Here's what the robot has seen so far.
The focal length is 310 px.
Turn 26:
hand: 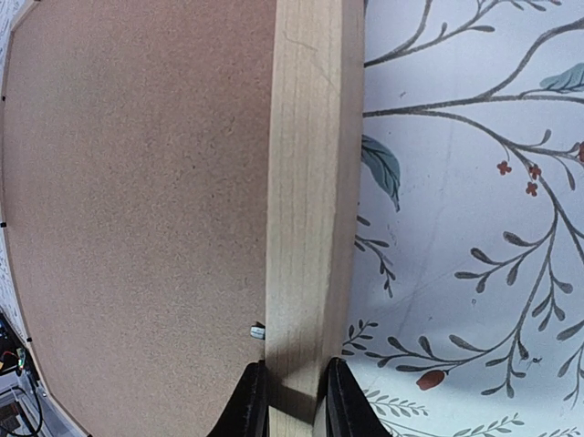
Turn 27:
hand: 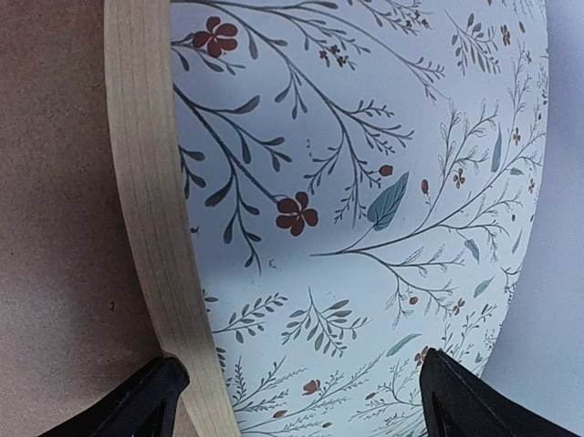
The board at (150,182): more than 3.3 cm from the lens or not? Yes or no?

yes

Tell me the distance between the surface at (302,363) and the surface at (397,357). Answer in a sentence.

The 3D distance between the surface at (302,363) and the surface at (397,357) comes to 7.7 cm.

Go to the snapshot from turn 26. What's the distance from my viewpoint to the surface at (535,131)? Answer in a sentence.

The surface at (535,131) appears at a camera distance of 6.8 cm.

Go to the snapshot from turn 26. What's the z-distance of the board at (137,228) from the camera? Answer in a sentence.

The board at (137,228) lies at roughly 13.4 cm from the camera.

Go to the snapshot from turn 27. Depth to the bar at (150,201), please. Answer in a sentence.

Looking through the camera, the bar at (150,201) is about 7.7 cm away.

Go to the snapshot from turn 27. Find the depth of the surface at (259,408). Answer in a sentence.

The z-distance from the camera to the surface at (259,408) is 14.7 cm.

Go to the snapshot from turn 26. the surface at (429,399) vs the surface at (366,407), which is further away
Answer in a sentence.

Between the surface at (429,399) and the surface at (366,407), the more distant from the lens is the surface at (429,399).

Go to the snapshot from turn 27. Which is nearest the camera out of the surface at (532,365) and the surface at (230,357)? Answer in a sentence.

The surface at (532,365) and the surface at (230,357) differ in depth, and the closer of them is the surface at (230,357).

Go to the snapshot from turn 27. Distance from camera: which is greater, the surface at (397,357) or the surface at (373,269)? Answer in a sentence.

Of the surface at (397,357) and the surface at (373,269), the one with the larger depth is the surface at (397,357).

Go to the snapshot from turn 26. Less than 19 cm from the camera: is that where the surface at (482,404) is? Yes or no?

yes

